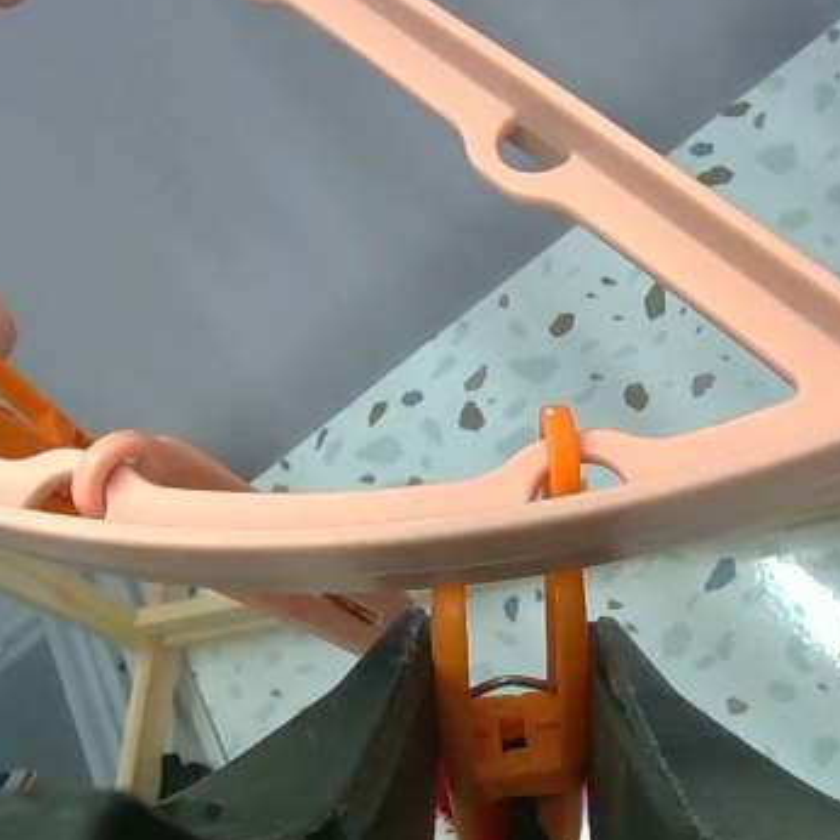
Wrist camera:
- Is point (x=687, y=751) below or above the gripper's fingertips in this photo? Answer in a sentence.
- In the photo, point (x=687, y=751) is below the gripper's fingertips.
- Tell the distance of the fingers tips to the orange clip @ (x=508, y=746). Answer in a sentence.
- The straight-line distance between the gripper tips and the orange clip @ (x=508, y=746) is 1.1 inches.
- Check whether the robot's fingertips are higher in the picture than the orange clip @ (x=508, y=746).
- Yes.
